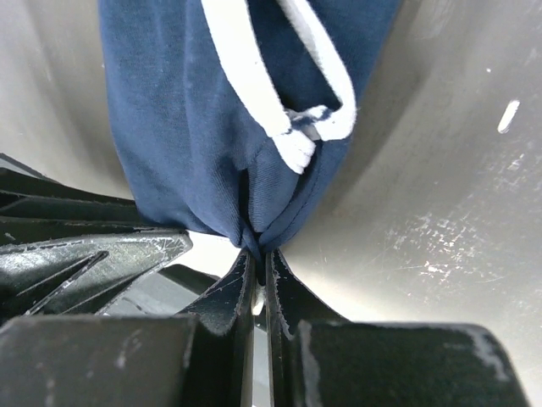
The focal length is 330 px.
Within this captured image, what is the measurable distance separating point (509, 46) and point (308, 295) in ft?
0.245

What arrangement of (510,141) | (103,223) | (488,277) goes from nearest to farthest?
1. (510,141)
2. (488,277)
3. (103,223)

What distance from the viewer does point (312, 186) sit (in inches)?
4.12

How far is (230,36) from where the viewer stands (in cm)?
7.2

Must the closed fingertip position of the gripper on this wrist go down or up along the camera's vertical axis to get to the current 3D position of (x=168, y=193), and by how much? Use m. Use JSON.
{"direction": "up", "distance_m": 0.025}

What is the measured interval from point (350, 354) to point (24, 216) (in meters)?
0.150

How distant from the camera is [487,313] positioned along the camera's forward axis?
117 mm

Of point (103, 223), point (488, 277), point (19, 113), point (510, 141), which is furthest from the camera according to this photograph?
point (19, 113)

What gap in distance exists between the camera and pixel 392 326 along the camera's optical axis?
0.109 ft

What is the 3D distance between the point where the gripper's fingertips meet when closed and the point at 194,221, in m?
0.033

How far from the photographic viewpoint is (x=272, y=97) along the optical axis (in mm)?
79

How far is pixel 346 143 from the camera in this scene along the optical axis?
3.82 inches

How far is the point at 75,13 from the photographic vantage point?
12.0cm

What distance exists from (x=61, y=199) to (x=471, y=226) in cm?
15.4

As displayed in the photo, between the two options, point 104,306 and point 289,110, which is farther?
point 104,306

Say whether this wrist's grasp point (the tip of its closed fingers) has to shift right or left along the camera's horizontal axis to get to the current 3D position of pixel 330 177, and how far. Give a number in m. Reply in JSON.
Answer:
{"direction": "right", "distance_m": 0.022}

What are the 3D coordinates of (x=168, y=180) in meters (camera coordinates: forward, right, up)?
(0.128, -0.039, 0.010)

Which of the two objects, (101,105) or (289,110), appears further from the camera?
(101,105)

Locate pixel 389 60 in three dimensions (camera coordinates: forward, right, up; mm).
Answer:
(84, 30, 37)

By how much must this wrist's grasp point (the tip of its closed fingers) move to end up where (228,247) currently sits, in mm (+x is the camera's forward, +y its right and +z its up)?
(9, -17, 1)

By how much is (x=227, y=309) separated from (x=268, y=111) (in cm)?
4.9

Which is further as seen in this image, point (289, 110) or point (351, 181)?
point (351, 181)

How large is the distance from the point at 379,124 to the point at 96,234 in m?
0.111

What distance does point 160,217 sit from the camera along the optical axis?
14.6 cm

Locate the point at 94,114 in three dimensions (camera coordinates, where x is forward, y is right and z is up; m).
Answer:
(0.150, -0.080, 0.042)

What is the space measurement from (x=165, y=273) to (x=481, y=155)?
18.9cm

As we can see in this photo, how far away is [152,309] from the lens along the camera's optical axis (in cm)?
25.3
